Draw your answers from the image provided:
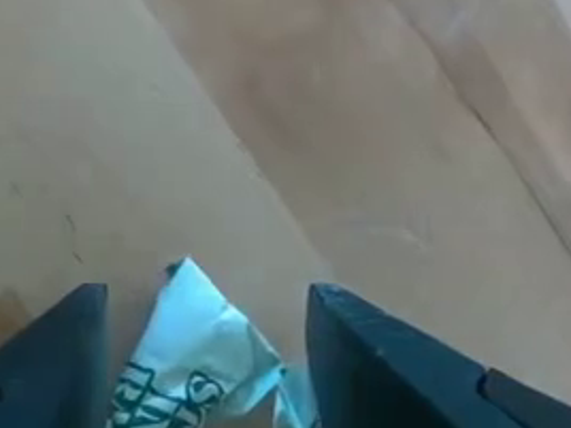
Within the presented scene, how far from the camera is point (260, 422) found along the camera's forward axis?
11.7 cm

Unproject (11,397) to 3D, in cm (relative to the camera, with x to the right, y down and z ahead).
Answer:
(-2.7, 1.8, 6.5)

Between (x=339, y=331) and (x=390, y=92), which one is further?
(x=390, y=92)

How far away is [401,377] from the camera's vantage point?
80 millimetres

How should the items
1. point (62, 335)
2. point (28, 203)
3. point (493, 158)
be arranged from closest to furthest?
point (62, 335) → point (28, 203) → point (493, 158)

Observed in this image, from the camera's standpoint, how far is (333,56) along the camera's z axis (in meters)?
0.118

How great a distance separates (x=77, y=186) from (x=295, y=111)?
0.038 m

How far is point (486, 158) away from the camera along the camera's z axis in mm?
126

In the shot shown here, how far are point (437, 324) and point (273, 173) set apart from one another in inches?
1.51

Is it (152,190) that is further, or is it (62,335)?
(152,190)

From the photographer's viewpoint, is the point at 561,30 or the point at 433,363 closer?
the point at 433,363

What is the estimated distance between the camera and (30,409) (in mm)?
63

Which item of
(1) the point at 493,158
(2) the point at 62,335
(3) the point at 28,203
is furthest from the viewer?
(1) the point at 493,158

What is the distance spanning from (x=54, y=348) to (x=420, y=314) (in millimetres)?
68

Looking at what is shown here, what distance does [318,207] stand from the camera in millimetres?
119

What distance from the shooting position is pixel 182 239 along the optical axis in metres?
0.113

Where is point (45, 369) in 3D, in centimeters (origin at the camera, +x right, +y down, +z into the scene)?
(-2.6, 1.7, 7.1)

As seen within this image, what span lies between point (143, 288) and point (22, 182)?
0.085 ft

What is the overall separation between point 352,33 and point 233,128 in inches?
1.02

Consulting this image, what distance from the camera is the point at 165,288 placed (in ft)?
0.362

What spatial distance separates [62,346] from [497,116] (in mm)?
85

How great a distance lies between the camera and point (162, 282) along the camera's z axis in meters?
0.112

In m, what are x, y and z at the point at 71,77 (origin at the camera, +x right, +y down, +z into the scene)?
(-0.034, -0.022, 0.107)
